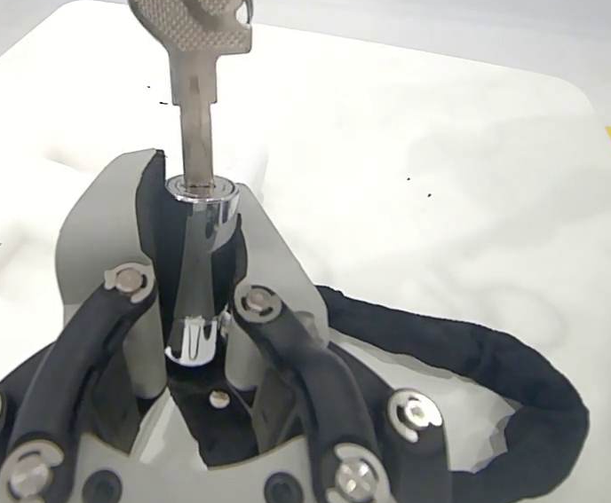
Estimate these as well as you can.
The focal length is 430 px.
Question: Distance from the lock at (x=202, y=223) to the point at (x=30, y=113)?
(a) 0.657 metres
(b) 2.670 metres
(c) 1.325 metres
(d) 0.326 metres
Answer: (d) 0.326 metres

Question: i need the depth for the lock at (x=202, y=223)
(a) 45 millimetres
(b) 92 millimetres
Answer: (b) 92 millimetres

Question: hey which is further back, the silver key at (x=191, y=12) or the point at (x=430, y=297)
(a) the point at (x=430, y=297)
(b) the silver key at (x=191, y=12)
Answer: (a) the point at (x=430, y=297)

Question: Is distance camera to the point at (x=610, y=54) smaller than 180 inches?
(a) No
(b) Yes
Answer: (b) Yes

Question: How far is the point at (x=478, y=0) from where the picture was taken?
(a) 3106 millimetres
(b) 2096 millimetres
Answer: (b) 2096 millimetres

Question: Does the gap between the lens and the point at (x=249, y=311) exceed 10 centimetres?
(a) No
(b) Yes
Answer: (a) No

